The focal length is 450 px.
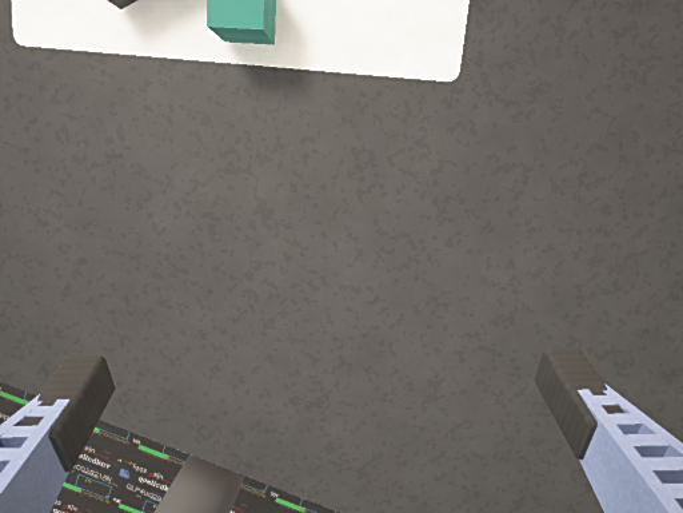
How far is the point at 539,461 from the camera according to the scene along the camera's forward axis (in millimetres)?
459

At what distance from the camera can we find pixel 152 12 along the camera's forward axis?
0.397 m

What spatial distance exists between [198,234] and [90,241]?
0.354 ft

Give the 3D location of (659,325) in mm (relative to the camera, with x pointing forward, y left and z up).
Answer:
(425, -298, -64)

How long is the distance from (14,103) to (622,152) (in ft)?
1.812

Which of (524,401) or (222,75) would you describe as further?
(524,401)

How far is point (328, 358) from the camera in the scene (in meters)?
0.451

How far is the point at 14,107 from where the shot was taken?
1.380ft

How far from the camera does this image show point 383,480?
18.64 inches

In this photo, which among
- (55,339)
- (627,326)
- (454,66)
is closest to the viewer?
(454,66)

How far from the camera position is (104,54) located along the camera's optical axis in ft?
1.334

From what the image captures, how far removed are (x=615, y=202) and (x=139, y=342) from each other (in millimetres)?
473

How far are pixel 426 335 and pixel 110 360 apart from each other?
0.322 meters

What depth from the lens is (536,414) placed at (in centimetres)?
44.9

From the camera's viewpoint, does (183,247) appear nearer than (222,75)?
No

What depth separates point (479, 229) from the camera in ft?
1.370

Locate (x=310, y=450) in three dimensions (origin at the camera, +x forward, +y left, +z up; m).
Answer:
(0.472, 0.033, -0.202)
